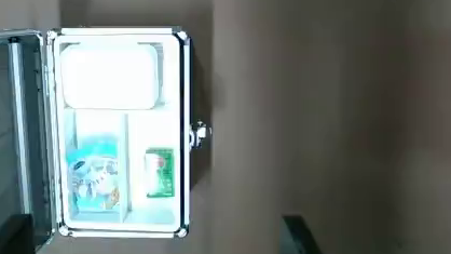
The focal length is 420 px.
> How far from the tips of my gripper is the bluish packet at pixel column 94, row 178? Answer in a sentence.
From the fingertips, the distance to the bluish packet at pixel column 94, row 178 comes to 0.396 m.
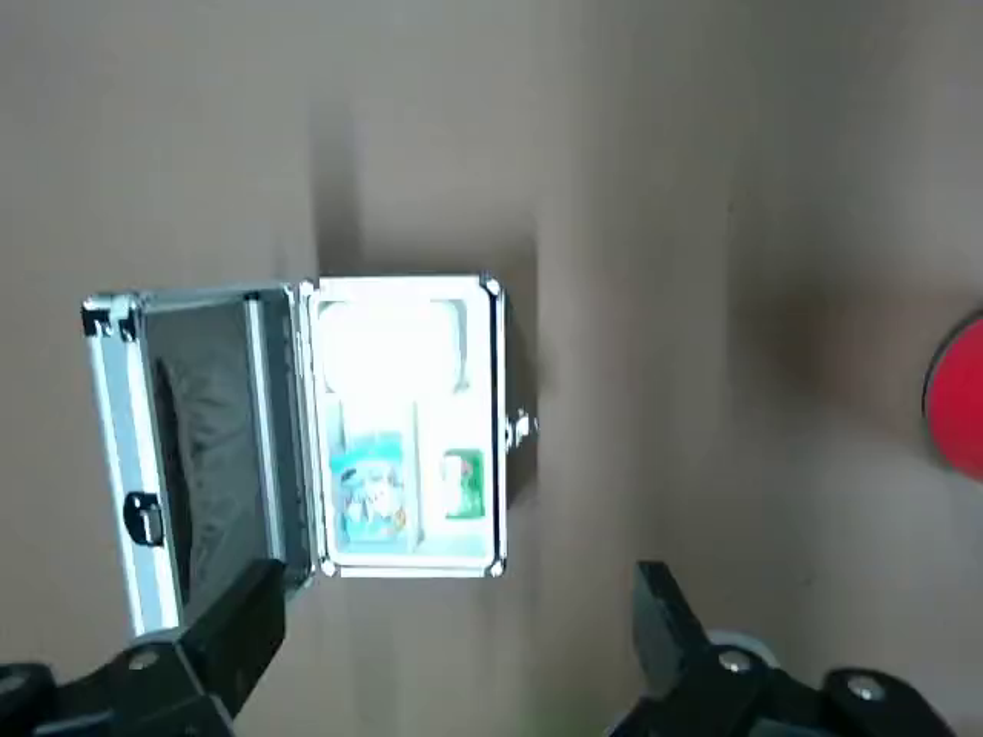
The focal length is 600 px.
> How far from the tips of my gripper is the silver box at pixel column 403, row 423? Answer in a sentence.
From the fingertips, the distance to the silver box at pixel column 403, row 423 comes to 0.369 m.
